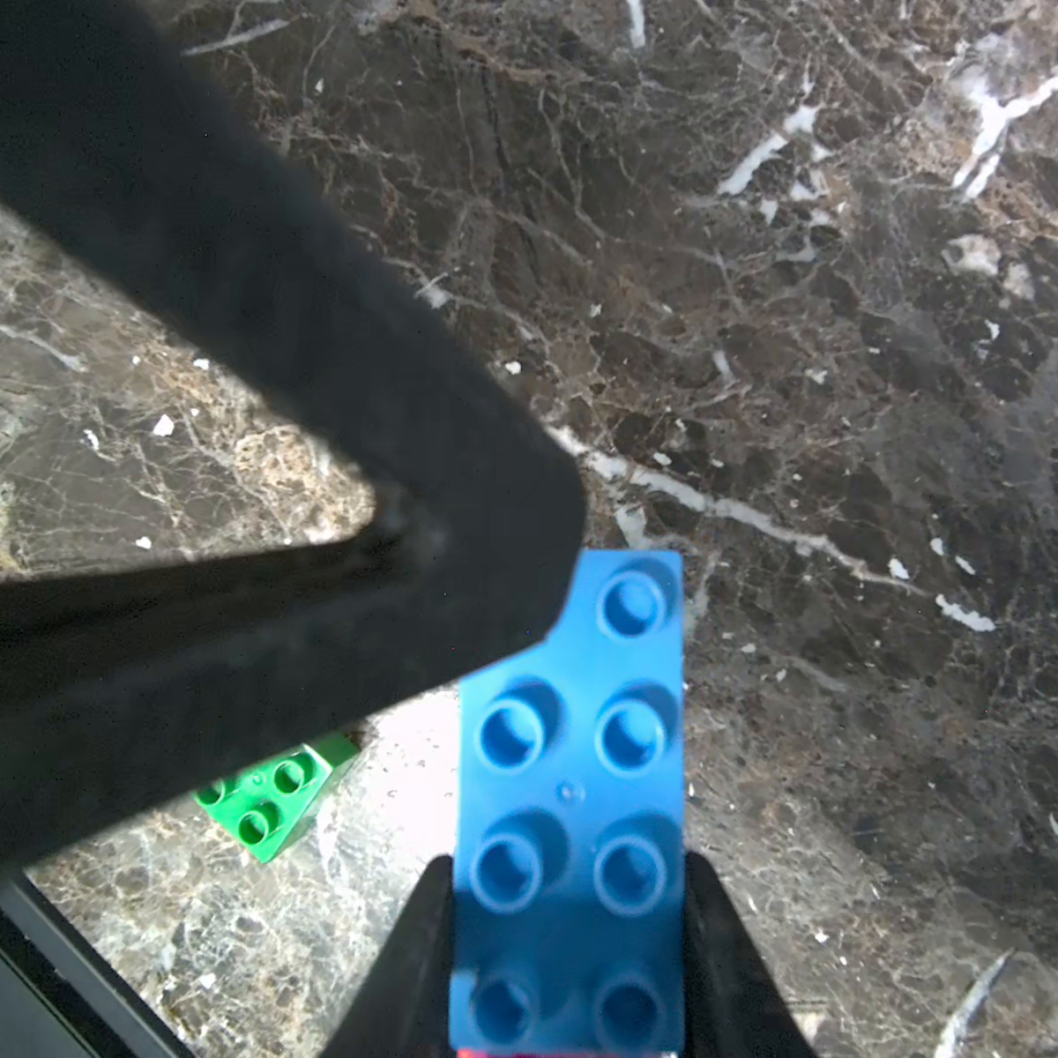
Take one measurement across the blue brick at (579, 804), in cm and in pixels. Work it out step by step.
True size ≈ 3.0 cm
Edges: (459, 804), (684, 804)
Size in pixels = 684 - 459 = 225 px
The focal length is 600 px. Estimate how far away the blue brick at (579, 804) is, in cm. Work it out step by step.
Depth = focal length * true size / size in pixels = 600 * 3.0 / 225 = 8.0 cm
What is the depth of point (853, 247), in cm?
18.6
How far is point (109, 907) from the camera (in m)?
0.19
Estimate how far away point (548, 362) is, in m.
0.19
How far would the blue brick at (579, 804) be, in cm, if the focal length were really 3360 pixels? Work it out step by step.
Depth = focal length * true size / size in pixels = 3360 * 3.0 / 225 = 44.8 cm
